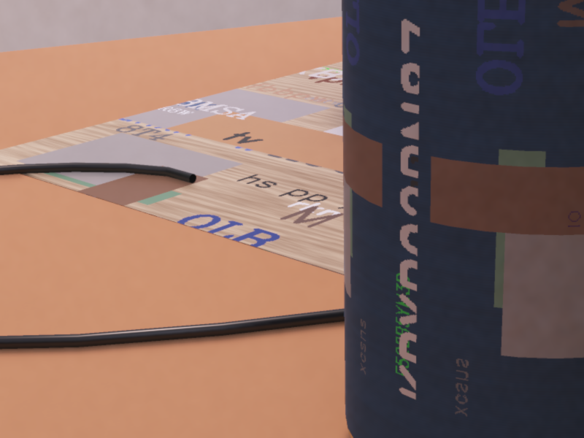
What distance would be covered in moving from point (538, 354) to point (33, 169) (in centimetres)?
27.0

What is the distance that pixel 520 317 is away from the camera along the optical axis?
22.7 cm

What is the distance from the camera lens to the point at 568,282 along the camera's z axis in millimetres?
224

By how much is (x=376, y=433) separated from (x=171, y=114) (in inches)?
11.86

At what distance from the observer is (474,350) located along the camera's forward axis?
23.2 centimetres

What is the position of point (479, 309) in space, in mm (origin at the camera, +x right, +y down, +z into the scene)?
(33, 16, 229)

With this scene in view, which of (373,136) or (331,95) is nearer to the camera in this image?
(373,136)

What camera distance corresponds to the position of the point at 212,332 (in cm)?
32.3

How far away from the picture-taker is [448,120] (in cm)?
22.1

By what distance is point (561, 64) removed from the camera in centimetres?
21.2

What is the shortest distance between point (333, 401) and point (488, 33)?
0.355 ft

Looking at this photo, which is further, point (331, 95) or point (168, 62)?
point (168, 62)

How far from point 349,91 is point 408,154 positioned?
0.021m

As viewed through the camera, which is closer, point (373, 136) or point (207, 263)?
point (373, 136)

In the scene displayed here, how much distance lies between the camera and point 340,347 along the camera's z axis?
12.54 inches

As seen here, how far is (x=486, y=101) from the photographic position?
0.216 meters

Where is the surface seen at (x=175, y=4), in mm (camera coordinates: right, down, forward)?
(-412, -758, 4630)

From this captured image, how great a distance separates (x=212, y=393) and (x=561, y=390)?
0.305ft

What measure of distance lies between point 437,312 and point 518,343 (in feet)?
0.050

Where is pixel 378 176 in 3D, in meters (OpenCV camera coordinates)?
(0.016, -0.008, 0.236)

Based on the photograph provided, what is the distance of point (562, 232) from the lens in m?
0.221

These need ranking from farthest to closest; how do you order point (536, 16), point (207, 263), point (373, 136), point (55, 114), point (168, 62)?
point (168, 62), point (55, 114), point (207, 263), point (373, 136), point (536, 16)

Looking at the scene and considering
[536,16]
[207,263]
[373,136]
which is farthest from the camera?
[207,263]
